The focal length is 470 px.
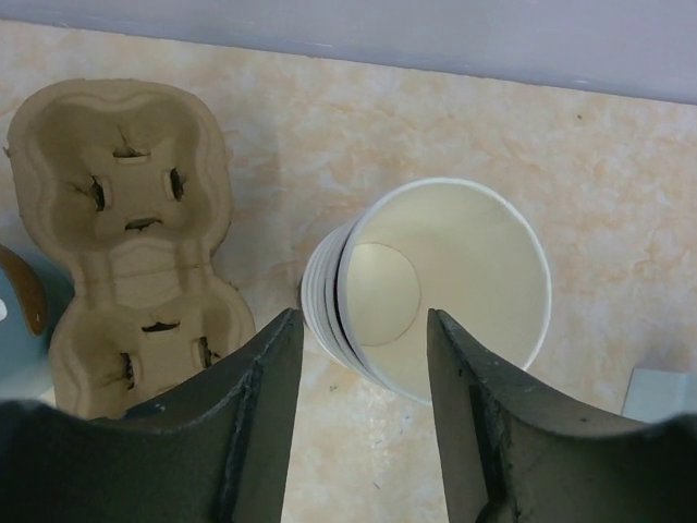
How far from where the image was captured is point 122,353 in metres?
0.289

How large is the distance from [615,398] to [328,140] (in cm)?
35.1

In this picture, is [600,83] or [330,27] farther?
[600,83]

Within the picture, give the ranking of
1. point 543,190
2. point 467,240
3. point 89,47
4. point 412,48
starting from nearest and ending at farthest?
point 467,240, point 89,47, point 412,48, point 543,190

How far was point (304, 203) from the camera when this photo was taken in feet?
1.206

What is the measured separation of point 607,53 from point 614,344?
26.5 cm

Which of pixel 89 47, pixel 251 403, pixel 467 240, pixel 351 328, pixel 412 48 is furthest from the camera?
pixel 412 48

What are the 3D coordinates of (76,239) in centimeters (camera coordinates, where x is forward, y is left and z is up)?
(26.4, 15.0, 1.2)

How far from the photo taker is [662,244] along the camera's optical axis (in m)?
0.463

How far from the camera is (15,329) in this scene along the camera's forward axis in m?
0.216

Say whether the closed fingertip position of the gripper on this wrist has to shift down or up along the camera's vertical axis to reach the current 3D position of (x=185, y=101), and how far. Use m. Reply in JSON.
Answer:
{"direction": "up", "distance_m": 0.110}

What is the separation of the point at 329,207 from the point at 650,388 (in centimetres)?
33.1

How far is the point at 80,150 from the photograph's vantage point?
0.283 metres

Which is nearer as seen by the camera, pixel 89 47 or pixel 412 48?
pixel 89 47

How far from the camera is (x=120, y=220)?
0.966 feet

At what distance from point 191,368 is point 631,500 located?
290 millimetres

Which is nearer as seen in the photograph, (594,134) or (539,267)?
(539,267)

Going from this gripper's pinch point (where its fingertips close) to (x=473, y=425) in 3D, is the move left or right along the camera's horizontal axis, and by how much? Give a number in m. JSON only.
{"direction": "right", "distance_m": 0.018}

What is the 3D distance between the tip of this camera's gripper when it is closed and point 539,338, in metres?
0.080

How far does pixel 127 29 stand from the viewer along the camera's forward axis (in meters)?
0.344

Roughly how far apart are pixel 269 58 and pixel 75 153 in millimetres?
167

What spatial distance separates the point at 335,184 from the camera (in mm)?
376

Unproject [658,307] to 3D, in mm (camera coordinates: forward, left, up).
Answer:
(453, -307, -46)

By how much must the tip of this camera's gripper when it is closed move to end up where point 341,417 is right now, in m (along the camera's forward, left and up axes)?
(0.209, 0.010, -0.099)

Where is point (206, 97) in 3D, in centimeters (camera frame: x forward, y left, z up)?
(35.6, 10.7, 12.3)

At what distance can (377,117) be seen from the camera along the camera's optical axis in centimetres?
39.2

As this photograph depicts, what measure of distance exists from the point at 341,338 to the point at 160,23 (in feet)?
0.951
